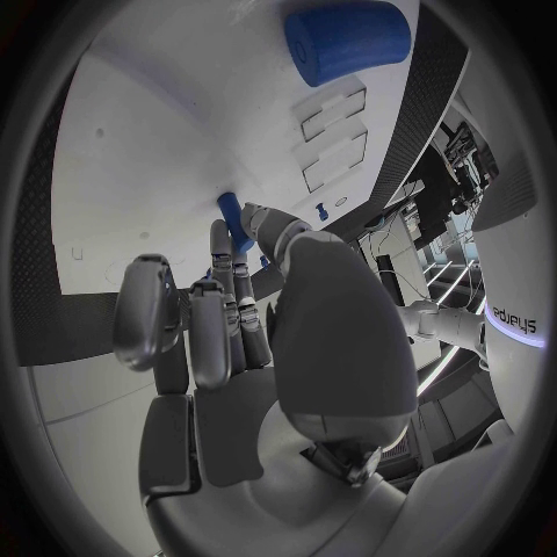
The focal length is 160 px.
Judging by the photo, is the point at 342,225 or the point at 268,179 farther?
the point at 342,225

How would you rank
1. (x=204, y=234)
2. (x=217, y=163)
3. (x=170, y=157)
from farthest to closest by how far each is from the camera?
1. (x=204, y=234)
2. (x=217, y=163)
3. (x=170, y=157)

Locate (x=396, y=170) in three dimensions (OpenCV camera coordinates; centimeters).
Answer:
(24.8, -17.7, 23.2)

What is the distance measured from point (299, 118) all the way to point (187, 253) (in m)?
0.172

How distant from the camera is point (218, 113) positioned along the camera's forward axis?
0.070 metres

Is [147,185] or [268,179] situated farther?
[268,179]

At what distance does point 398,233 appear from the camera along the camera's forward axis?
114.6 centimetres

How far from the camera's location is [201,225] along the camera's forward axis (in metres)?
0.151

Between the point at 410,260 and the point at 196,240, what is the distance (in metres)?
1.612

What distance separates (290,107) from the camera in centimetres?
8.4

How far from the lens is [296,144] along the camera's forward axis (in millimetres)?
115

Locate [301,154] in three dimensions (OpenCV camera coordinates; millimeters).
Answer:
(24, -90, 125)

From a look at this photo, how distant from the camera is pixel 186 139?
0.241 feet

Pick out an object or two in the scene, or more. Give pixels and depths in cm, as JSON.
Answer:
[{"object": "small blue peg", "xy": [232, 216], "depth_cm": 11.8}]

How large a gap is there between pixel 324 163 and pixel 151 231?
0.170m

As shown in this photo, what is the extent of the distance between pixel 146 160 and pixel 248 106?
70 millimetres

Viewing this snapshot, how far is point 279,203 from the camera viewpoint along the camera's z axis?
184 mm

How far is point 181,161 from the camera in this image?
0.276 feet
